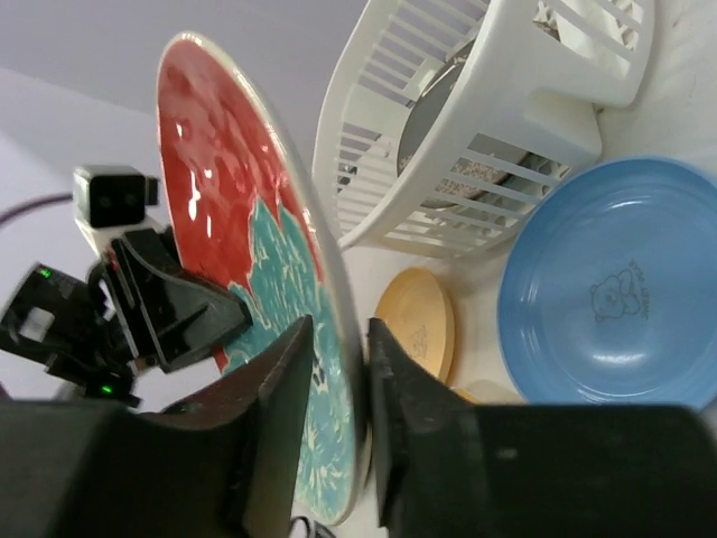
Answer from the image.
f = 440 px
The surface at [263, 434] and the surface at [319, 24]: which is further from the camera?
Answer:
the surface at [319, 24]
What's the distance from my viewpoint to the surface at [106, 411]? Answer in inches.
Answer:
about 1.4 inches
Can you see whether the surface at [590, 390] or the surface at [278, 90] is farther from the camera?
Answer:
the surface at [278, 90]
